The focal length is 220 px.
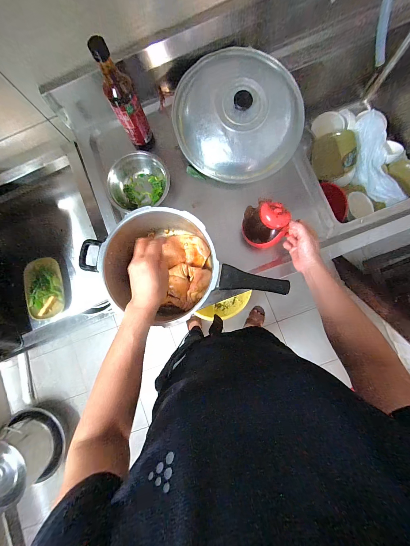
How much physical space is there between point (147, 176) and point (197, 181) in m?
0.140

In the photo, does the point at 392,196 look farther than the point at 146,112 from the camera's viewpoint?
Yes

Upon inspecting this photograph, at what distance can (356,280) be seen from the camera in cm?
120.2

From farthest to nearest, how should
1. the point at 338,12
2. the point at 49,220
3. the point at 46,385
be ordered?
the point at 46,385 > the point at 49,220 > the point at 338,12

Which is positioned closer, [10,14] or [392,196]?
[10,14]

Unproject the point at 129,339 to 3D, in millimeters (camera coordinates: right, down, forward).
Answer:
(-121, 107, 358)

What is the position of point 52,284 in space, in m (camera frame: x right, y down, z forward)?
(-0.509, 0.040, 0.746)

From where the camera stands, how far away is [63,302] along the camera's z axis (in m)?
0.751

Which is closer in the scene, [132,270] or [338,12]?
[132,270]

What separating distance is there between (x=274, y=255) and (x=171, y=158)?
0.404 m

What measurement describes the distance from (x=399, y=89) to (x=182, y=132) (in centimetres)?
91.2

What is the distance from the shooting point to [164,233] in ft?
1.918

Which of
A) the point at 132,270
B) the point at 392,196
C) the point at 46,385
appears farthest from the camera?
the point at 46,385

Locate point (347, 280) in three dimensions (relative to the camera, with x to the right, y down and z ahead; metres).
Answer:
(0.794, 0.042, 1.242)

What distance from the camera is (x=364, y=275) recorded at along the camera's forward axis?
1.160m

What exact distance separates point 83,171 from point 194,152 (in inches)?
13.78

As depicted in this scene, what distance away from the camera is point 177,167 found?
2.117 ft

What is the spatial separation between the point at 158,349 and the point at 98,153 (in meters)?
1.091

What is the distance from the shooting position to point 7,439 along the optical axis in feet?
3.785

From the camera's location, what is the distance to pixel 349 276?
48.90 inches

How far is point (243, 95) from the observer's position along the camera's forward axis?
521 millimetres

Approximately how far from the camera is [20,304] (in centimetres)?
76.4

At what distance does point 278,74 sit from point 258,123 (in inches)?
6.48
